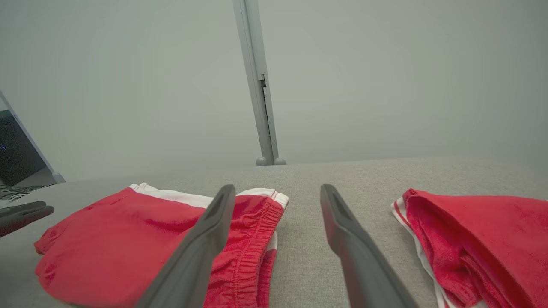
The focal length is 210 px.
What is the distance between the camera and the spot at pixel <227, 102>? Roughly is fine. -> Approx. 26 in.
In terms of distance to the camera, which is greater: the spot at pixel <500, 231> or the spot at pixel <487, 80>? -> The spot at pixel <487, 80>.
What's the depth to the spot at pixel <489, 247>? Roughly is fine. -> Approx. 6 in.
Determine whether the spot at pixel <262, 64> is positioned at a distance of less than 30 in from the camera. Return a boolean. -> True
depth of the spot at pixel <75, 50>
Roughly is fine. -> Approx. 26 in.
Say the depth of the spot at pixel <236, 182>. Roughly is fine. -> Approx. 14 in.
